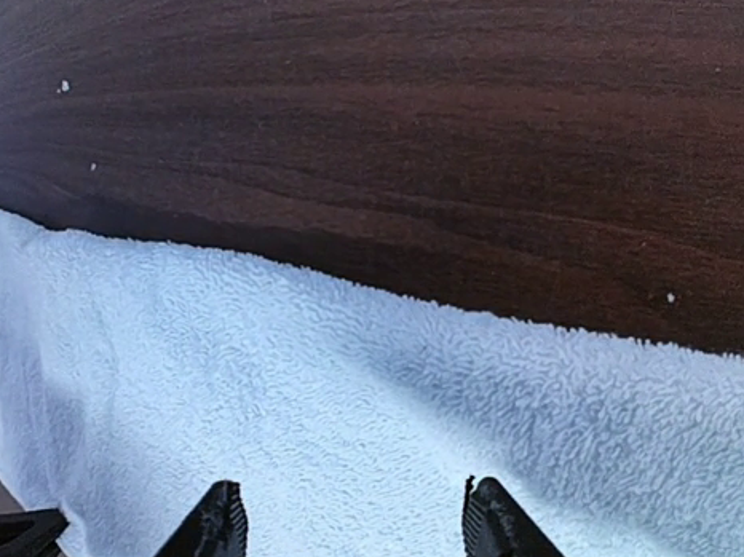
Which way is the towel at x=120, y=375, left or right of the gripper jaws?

Left

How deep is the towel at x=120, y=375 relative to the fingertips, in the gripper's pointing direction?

7.6cm

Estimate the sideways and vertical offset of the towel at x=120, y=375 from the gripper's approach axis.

Left: 8.3cm and down: 3.6cm

